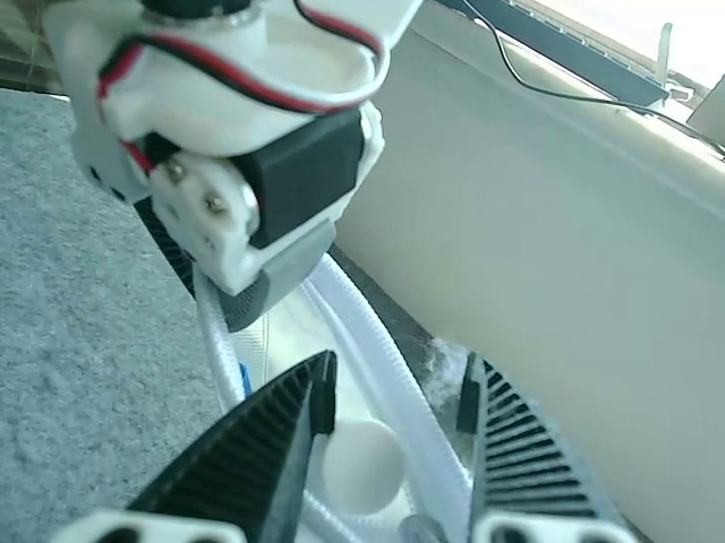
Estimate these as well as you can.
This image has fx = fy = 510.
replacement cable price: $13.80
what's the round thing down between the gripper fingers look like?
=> a small white round object
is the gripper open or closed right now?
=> the gripper is open, with a gap between its two fingers.
Check: the spot at [16, 161] nearer than 1100 mm to camera? (yes/no)
=> yes
camera to the spot at [137, 223] distance pls
Use mm. Just the number.
=> 441
At what distance from the camera does the pale wall at [544, 260] appear, in mm? Just the number.
=> 442
Range to the spot at [572, 45], in mm? Just the number.
=> 381
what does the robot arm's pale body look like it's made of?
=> white plastic
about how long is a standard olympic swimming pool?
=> an olympic swimming pool is 50 meters long.
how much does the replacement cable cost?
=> the replacement cable costs $13.80.
